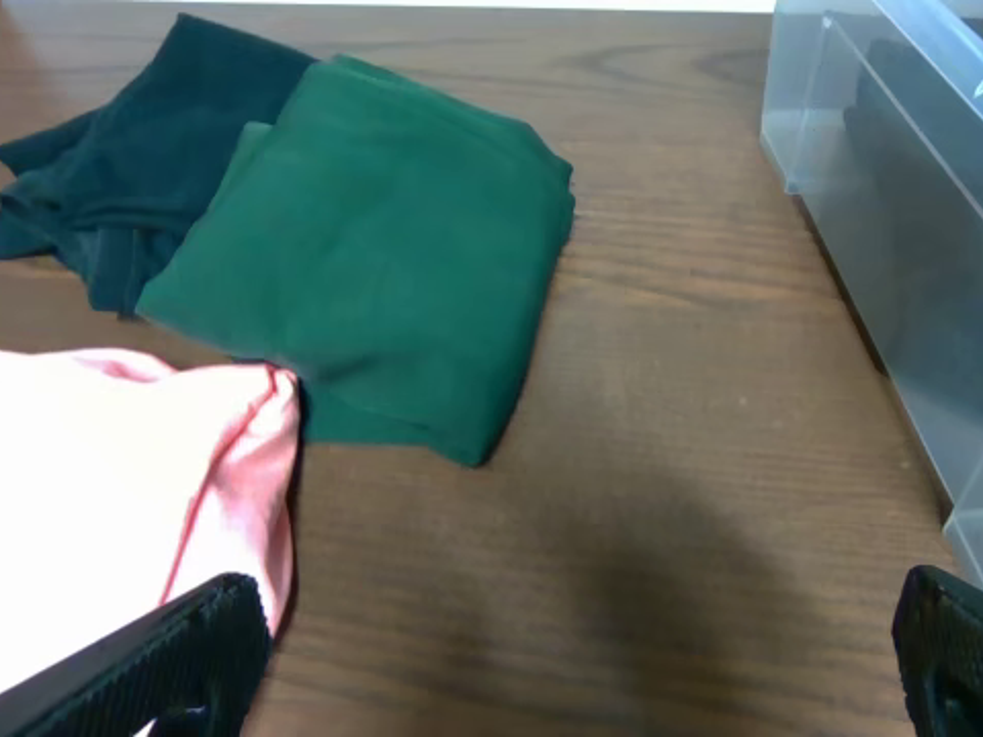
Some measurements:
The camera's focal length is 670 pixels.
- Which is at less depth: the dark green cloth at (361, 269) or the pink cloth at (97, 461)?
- the pink cloth
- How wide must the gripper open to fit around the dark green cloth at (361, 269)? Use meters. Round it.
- 0.13 meters
